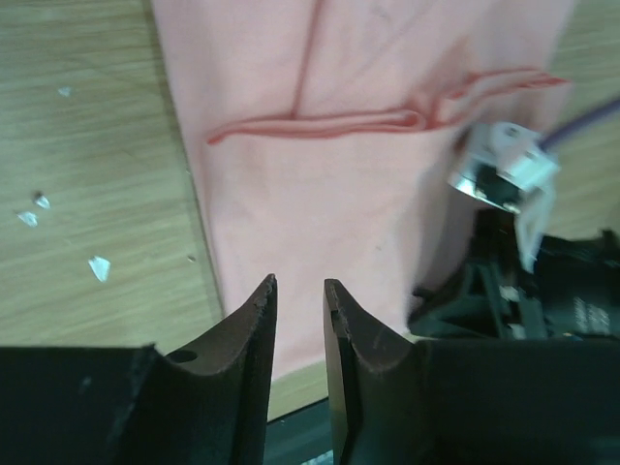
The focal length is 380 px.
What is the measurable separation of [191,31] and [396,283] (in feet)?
0.710

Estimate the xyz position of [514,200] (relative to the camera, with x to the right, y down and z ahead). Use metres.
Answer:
(0.103, -0.017, 0.190)

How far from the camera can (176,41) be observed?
0.155 m

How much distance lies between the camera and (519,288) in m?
0.202

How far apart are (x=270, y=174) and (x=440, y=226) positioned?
0.470ft

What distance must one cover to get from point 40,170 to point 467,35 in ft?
0.705

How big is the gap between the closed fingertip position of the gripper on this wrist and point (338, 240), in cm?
9.8

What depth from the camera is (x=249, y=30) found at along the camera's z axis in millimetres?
160

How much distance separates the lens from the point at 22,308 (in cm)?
19.4

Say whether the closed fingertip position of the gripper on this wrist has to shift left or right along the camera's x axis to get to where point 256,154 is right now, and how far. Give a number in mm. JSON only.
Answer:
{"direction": "left", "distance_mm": 24}

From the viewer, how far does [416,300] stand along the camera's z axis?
311mm

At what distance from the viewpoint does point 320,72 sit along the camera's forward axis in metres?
0.176

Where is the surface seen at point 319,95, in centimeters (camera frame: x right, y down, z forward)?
(0.4, -6.7, 18.2)

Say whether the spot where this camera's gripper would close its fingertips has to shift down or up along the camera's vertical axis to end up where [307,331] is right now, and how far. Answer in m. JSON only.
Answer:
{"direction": "down", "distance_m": 0.055}

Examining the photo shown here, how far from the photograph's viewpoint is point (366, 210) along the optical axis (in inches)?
9.31

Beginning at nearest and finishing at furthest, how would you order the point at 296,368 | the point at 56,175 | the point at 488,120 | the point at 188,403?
the point at 188,403 → the point at 56,175 → the point at 488,120 → the point at 296,368

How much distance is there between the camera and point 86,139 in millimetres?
163

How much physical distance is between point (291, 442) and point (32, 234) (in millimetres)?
323

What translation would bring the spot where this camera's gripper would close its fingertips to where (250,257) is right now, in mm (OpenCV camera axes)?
(-33, -5, 77)

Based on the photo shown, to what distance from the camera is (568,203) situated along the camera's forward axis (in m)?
0.352

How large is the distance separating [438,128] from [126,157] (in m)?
0.159

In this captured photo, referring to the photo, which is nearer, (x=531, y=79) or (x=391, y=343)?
(x=391, y=343)

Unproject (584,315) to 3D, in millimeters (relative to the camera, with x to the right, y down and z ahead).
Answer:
(148, 44, 203)

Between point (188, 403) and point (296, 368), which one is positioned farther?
point (296, 368)

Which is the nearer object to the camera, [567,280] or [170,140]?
[170,140]

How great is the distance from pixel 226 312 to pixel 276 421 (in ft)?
0.552

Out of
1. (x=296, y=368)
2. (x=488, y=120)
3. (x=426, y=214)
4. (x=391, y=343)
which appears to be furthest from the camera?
(x=296, y=368)
